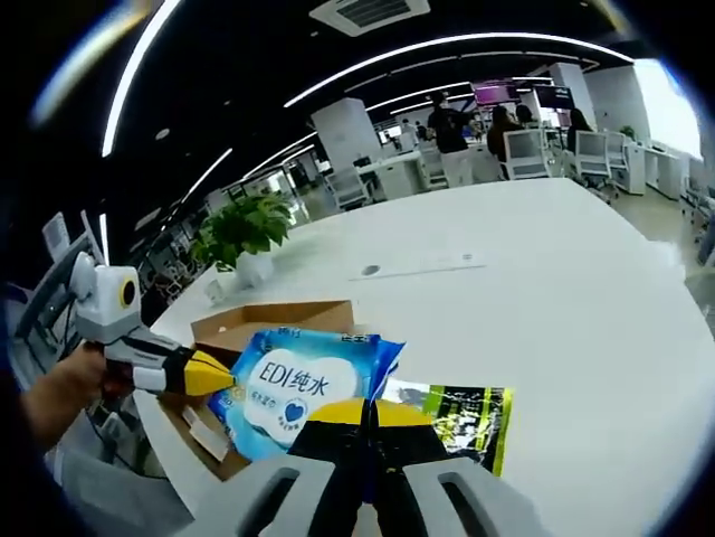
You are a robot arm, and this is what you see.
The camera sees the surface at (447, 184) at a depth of 103.7 in.
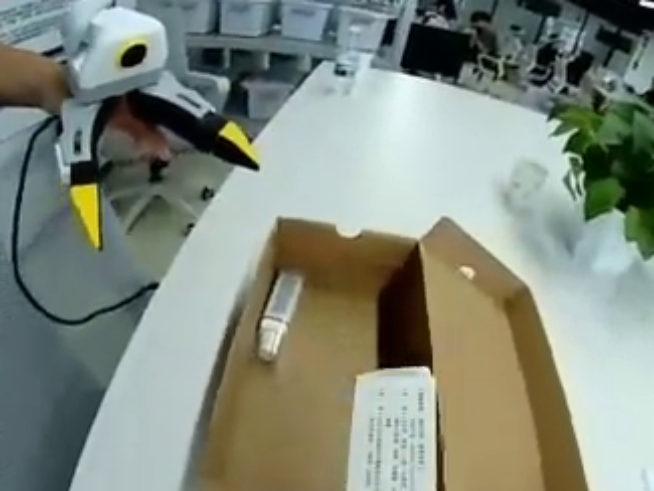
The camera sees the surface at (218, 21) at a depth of 86.5 in.
